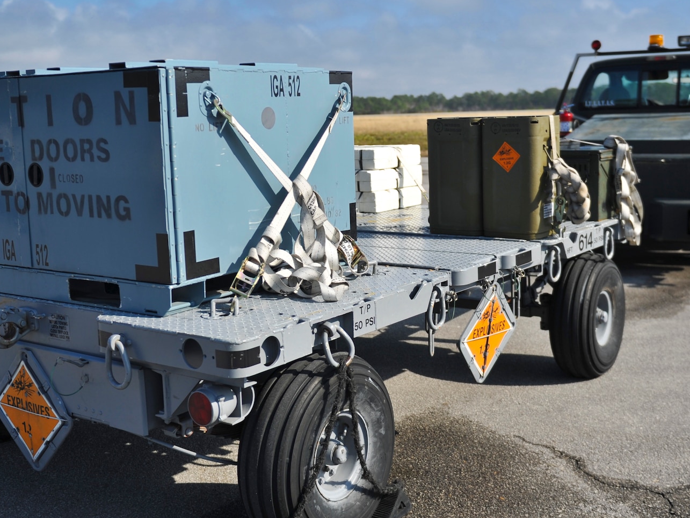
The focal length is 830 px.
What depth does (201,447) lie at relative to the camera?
4731 millimetres

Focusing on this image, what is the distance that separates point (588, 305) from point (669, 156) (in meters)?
3.88

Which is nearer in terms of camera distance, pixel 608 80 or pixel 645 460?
pixel 645 460

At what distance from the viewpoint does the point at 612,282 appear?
582 cm

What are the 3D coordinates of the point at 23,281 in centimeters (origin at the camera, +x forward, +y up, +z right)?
(392, -11, -151)

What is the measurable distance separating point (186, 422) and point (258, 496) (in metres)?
0.43

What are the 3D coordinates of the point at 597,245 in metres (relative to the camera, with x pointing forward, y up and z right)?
(5.82, 0.10, 1.79)

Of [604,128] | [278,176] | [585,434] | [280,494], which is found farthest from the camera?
[604,128]

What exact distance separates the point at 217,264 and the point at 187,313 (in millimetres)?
260

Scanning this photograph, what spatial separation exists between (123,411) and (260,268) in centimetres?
83

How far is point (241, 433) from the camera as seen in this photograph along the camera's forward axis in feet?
11.9

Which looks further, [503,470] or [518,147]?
[518,147]

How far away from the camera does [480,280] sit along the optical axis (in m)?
4.38

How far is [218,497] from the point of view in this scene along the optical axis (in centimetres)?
412

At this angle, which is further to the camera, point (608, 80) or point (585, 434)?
point (608, 80)

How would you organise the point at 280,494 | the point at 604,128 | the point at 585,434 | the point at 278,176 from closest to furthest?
the point at 280,494 < the point at 278,176 < the point at 585,434 < the point at 604,128

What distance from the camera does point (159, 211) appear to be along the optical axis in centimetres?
339

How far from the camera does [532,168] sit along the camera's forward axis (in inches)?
202

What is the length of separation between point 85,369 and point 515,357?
12.4ft

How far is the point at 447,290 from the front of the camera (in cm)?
413

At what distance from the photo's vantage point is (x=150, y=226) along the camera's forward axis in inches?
135

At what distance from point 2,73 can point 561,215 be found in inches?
135

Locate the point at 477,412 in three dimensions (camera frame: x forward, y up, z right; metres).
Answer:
(5.22, -0.96, 0.83)
